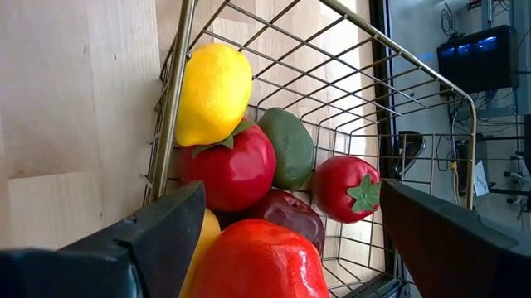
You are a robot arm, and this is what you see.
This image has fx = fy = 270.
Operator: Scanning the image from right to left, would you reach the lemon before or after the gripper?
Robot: After.
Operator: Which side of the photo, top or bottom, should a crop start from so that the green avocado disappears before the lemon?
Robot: Bottom.
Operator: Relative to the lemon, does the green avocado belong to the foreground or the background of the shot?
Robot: The background.
